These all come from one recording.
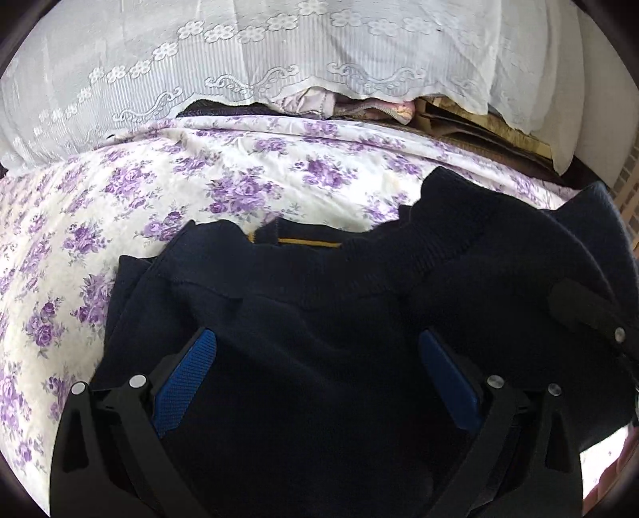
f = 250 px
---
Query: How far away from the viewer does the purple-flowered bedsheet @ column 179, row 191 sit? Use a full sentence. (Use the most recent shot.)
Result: The estimated depth of the purple-flowered bedsheet @ column 179, row 191 from the camera is 0.23 m.
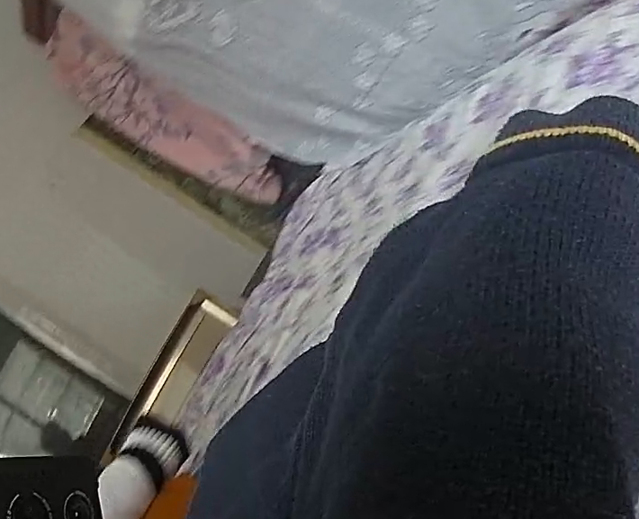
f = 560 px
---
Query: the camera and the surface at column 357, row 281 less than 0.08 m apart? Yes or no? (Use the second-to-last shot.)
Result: No
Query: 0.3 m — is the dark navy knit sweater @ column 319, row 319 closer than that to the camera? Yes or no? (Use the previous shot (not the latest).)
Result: Yes
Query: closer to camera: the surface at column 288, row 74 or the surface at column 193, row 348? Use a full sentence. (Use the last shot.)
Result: Weighing the surface at column 288, row 74 against the surface at column 193, row 348 for camera distance, the nearer is the surface at column 288, row 74.
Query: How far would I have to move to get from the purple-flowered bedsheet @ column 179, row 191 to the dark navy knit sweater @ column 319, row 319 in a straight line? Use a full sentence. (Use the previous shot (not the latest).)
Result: The segment joining the purple-flowered bedsheet @ column 179, row 191 and the dark navy knit sweater @ column 319, row 319 has a length of 0.21 m.
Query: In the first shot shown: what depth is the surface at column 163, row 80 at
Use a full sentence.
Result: The z-distance from the camera to the surface at column 163, row 80 is 0.30 m.
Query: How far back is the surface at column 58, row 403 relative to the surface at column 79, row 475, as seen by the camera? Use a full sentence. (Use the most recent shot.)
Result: The front-to-back separation from the surface at column 79, row 475 back to the surface at column 58, row 403 is 1.49 m.
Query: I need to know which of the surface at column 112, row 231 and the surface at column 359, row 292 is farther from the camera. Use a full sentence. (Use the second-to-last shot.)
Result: Ranking the surface at column 112, row 231 and the surface at column 359, row 292 by depth, the farther comes out as the surface at column 112, row 231.
